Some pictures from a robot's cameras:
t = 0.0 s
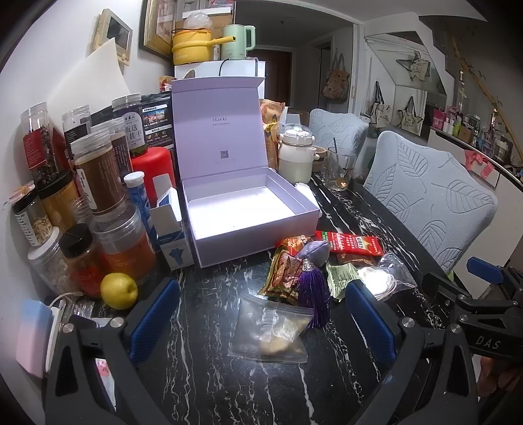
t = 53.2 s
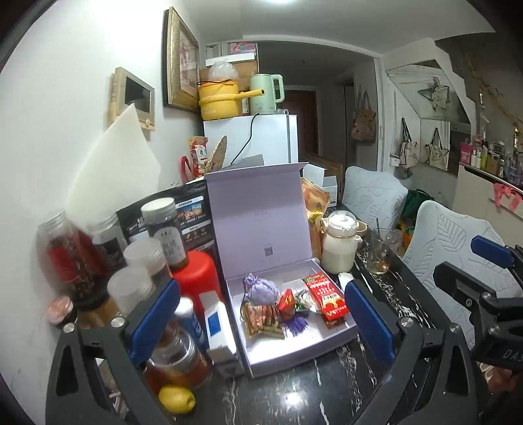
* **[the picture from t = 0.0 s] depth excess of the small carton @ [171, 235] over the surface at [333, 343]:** 5.7 centimetres.
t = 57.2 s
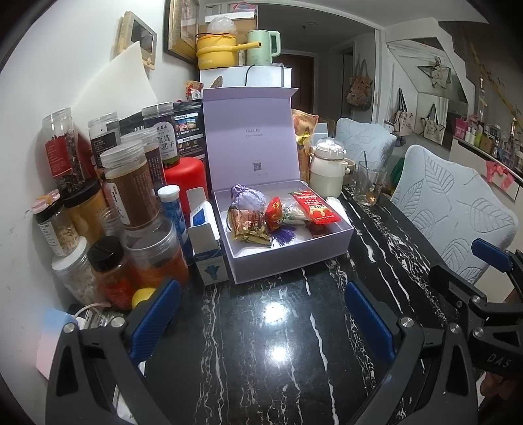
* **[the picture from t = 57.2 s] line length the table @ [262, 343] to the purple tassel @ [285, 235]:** 22.3 centimetres.
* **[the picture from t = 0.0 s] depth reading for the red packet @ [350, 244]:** 34.8 centimetres.
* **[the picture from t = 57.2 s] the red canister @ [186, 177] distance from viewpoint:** 32.5 centimetres.
